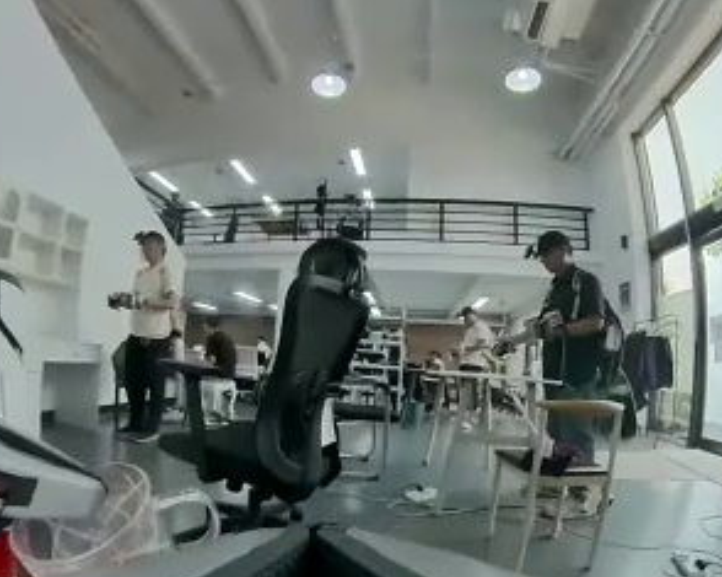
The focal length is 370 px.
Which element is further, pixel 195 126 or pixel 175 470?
pixel 195 126

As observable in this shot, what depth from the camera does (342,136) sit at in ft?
23.151

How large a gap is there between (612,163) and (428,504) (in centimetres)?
604.3

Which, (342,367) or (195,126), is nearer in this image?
(342,367)

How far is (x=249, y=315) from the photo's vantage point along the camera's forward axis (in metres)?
7.237

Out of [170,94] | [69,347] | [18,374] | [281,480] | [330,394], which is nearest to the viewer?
[281,480]

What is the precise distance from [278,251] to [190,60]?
393.8 centimetres

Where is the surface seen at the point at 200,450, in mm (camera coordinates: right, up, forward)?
(-502, -504, 1017)

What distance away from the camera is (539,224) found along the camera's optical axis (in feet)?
20.355

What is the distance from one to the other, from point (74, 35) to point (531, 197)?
8087 mm

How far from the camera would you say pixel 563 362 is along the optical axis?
6.260 feet

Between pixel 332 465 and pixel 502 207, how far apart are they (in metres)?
6.114

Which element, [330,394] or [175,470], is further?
[175,470]

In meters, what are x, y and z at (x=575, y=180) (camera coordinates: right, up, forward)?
(3.870, 2.003, 6.263)

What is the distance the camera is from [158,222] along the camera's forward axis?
419.9 cm

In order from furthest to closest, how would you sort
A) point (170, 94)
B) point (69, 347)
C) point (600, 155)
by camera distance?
point (170, 94) → point (600, 155) → point (69, 347)

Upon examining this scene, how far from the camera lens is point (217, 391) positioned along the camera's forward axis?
4.171 m

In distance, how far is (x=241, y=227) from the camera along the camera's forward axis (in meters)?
7.136

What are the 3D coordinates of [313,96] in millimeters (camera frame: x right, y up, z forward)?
(-891, 3863, 7075)

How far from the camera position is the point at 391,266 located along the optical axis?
6.247m

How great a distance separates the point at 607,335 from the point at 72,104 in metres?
4.506

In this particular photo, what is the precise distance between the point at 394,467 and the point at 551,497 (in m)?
1.103

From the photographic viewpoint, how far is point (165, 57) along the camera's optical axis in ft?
19.033
